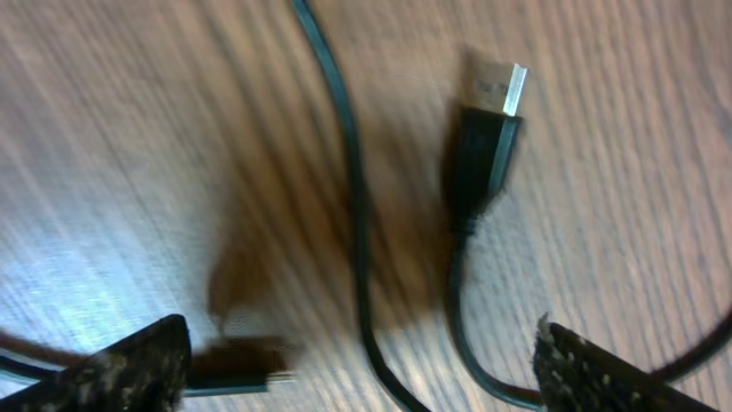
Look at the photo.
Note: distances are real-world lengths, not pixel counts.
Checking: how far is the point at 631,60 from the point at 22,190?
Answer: 177 millimetres
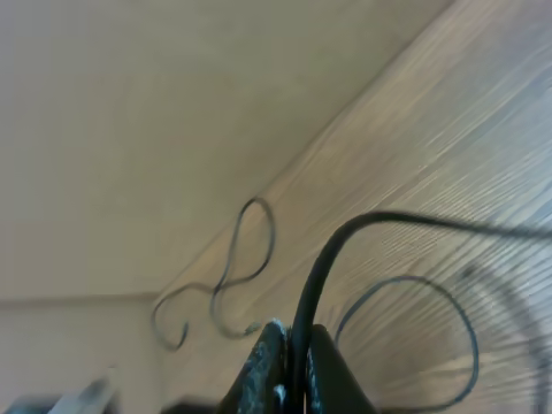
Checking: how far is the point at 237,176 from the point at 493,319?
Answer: 431 millimetres
